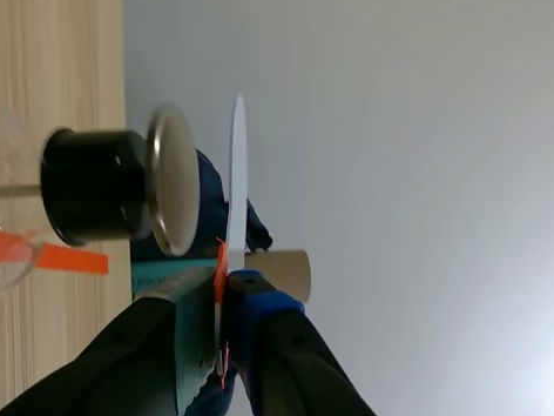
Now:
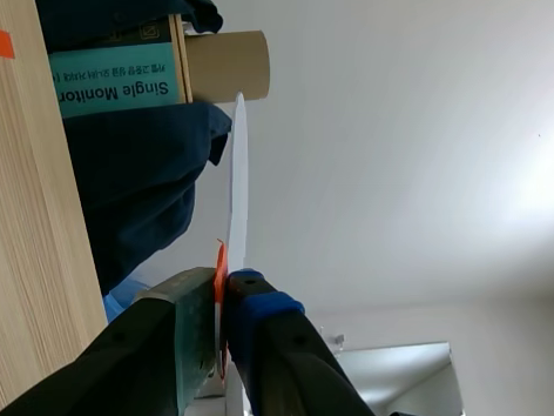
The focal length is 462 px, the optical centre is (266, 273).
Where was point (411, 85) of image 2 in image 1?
[437, 287]
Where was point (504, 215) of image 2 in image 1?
[543, 414]
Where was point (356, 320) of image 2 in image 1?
out of view
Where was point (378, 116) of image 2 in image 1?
[407, 314]
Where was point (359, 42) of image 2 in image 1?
[388, 252]
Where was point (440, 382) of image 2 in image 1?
out of view
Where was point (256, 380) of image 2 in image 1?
on the gripper
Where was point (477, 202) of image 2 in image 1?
[513, 399]
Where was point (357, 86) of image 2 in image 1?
[387, 287]
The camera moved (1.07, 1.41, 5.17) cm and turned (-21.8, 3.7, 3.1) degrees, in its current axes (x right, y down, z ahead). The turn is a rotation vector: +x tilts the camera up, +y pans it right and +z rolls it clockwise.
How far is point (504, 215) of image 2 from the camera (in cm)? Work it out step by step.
In image 1: (543, 414)
Lens distortion: small
Without the rotation = (543, 414) rotated by (21.8, -3.7, -3.1) degrees = (497, 219)
Parallax in x = 497 - 504 = -7 px, too small to triangulate
Depth by eye ≈ 158.8 cm
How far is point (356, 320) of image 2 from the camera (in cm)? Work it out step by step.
In image 1: out of view, so can't triangulate
Depth by eye ≈ 243.4 cm
